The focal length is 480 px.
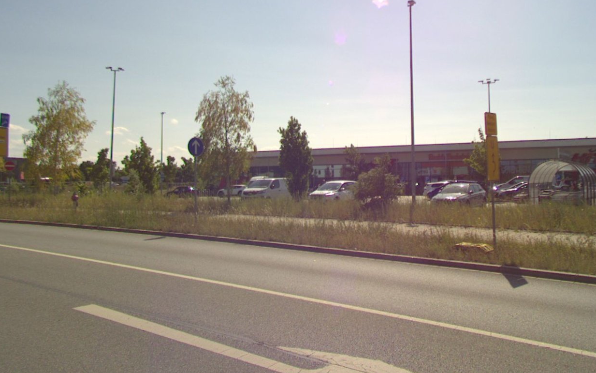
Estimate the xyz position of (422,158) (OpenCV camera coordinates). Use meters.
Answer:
(17.41, -3.77, 66.65)

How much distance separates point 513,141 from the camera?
2275 inches

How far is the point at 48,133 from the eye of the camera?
31001 mm

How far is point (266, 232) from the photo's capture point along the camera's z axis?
505 inches

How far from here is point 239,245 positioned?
38.7 feet

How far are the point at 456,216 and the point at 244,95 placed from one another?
13.2 metres

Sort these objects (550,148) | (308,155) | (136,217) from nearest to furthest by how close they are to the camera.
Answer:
(136,217), (308,155), (550,148)

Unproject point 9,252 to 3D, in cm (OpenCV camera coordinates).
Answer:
(-593, 132, 1013)

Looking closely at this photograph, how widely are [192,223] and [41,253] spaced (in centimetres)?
613

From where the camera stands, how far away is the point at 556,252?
8415 millimetres

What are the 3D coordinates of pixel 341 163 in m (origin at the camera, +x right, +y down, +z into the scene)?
(6.51, -3.32, 71.37)

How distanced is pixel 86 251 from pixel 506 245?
911cm

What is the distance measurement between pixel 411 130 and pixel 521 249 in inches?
584

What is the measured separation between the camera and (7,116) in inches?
917

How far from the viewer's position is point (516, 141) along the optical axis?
190 ft

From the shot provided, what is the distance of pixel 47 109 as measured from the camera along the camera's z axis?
31944 millimetres

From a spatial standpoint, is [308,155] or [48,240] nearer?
[48,240]

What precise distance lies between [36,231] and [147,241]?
17.4ft

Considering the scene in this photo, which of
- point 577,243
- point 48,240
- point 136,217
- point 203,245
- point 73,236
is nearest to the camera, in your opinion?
point 577,243

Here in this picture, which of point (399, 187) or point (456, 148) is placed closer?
point (399, 187)

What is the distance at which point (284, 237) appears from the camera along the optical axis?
1227 centimetres

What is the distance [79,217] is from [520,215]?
1439 centimetres

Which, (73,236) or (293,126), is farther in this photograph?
(293,126)
